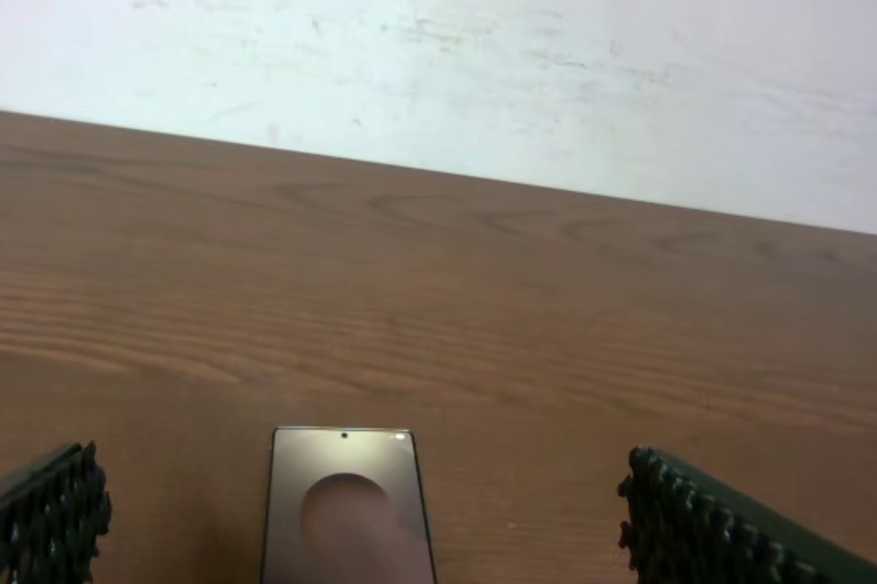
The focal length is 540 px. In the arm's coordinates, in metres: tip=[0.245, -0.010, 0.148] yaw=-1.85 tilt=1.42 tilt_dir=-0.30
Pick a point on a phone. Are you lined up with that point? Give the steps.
Phone: pixel (347, 533)
Spot straight below the gripper: below the image
Offset right in the image: about 0.016 m
Offset up in the image: about 0.084 m
Image right, in the arm's axes = (cos(yaw), sin(yaw)) = (cos(-1.85), sin(-1.85)) = (-0.276, -0.961)
Image up, in the arm's axes = (-sin(yaw), cos(yaw)) = (0.961, -0.276)
Move = offset right * image right + offset up * image up = 0.016 * (-0.276, -0.961) + 0.084 * (0.961, -0.276) = (0.076, -0.039) m
Target = tip + move = (0.245, -0.010) + (0.076, -0.039) = (0.321, -0.049) m
Distance to move = sqrt(0.076^2 + (-0.039)^2) = 0.085 m
Lined up (within 0.02 m)? 0.085 >= 0.02, so no
